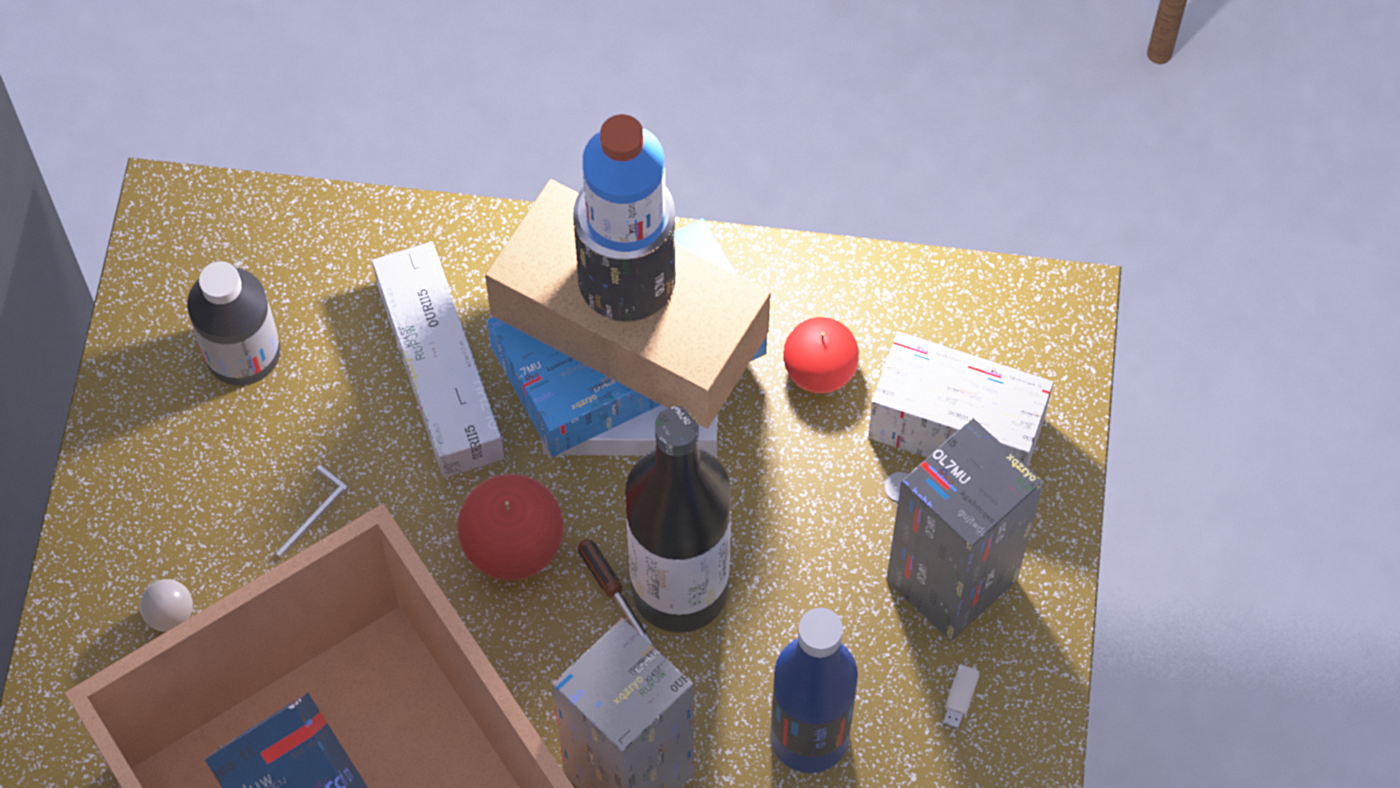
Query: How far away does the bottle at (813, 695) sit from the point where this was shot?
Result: 2.10 m
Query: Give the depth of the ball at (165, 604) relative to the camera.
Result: 2.26 m
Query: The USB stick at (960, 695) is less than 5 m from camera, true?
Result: yes
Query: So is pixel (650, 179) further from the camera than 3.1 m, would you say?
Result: no
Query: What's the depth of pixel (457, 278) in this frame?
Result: 2.42 m
